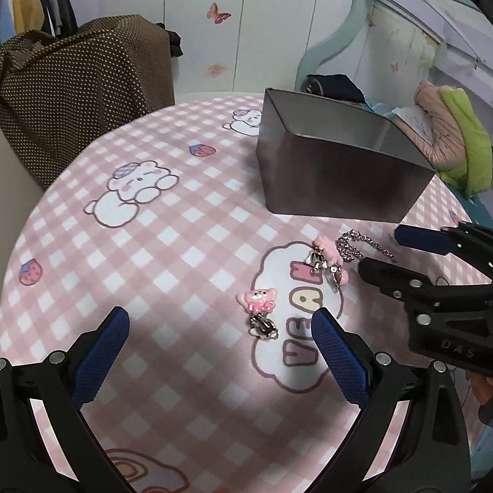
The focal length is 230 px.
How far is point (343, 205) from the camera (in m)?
0.161
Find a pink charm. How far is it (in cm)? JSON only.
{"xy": [256, 302], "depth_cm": 12.6}
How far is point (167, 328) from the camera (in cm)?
12.0
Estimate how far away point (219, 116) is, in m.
0.266
